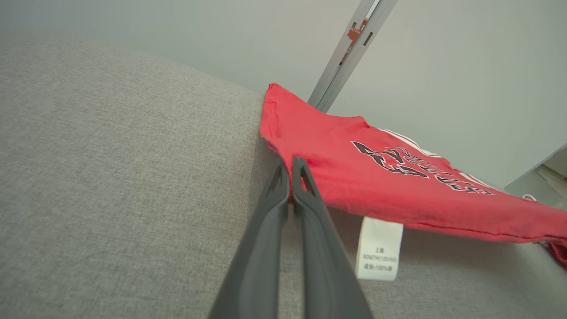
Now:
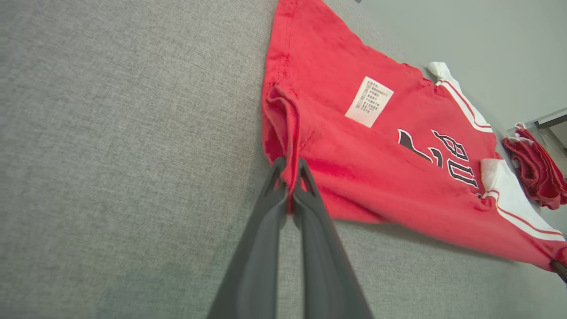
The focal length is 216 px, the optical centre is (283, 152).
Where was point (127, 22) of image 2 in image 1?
[57, 259]
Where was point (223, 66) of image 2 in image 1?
[182, 282]
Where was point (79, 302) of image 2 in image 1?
out of view
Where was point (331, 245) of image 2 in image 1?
on the gripper
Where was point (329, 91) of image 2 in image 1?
hidden
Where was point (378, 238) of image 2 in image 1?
out of view
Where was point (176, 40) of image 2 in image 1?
[120, 264]
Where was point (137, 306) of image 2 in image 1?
out of view
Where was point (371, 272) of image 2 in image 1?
out of view
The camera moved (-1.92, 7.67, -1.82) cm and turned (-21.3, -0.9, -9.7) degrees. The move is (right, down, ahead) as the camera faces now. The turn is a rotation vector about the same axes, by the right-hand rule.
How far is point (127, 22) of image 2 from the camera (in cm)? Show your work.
Same point in image 1: (57, 259)
Lens distortion: too large to triangulate
Depth by eye ≈ 13.2 cm
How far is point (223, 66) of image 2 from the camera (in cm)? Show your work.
Same point in image 1: (182, 282)
Lens distortion: small
Corrected for the turn = (182, 282) rotated by (21.3, 0.9, 9.7) degrees = (186, 174)
Disparity in y = 174 - 66 = 108 px
Pixels from centre = 174 - 152 = 22 px
Depth = (focal length × move down - pixels from centre × move ahead) / disparity = (216 × 7.67 - 22 × (-1.82)) / 108 = (1656.72 - (-40.04)) / 108 = 1696.76 / 108 = 15.7 cm
